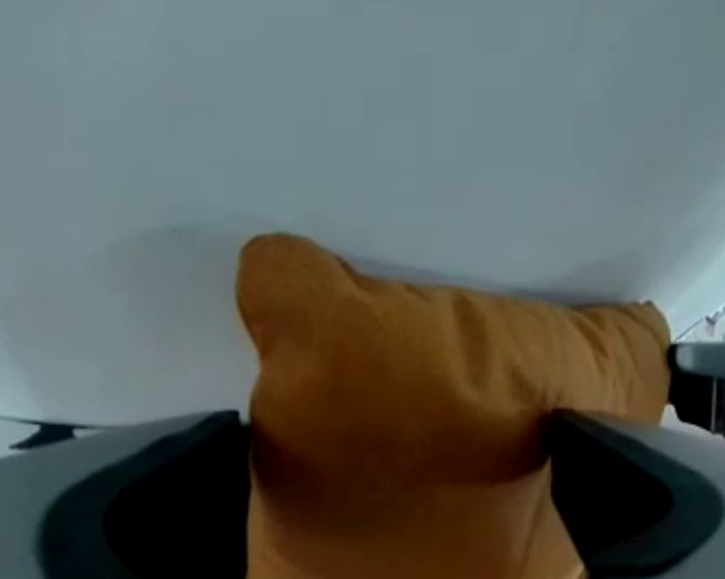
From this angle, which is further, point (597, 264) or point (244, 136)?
point (597, 264)

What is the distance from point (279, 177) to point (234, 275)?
0.037m

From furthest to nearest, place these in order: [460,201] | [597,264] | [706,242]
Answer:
[706,242]
[597,264]
[460,201]

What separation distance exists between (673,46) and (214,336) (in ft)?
0.652

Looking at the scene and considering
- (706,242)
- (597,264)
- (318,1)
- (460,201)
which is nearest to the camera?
(318,1)

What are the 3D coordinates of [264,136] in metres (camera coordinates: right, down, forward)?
(-0.023, -0.034, 0.068)

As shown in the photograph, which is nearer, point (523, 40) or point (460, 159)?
point (523, 40)

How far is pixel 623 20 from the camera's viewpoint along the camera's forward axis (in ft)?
0.193

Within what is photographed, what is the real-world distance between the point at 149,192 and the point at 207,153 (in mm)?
18

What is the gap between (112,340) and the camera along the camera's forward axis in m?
0.105

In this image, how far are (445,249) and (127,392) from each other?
0.152m

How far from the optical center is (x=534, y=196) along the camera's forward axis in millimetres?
108

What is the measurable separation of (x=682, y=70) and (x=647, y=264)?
18.6 centimetres

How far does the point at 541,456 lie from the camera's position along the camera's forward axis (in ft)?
0.318

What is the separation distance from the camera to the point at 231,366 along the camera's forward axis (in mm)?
139

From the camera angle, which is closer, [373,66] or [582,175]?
[373,66]

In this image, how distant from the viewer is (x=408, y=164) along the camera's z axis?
3.31 inches

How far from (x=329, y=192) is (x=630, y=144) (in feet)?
0.397

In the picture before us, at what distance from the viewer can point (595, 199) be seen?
0.120 metres

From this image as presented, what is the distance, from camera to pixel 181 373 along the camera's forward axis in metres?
0.133

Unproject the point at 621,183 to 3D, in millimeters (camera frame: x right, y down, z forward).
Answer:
(116, -46, 117)

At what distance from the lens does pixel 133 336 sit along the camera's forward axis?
0.351ft

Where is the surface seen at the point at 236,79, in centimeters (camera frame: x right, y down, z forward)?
(-2.6, -4.1, 5.7)
